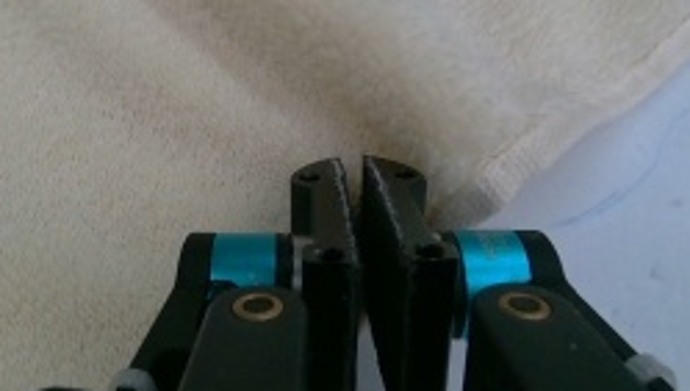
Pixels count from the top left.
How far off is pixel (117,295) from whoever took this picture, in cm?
8.9 cm

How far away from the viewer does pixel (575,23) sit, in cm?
13.8 cm

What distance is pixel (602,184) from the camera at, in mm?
106 mm

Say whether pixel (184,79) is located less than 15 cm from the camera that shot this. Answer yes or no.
yes

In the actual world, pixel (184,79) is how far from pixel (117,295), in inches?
1.7 in

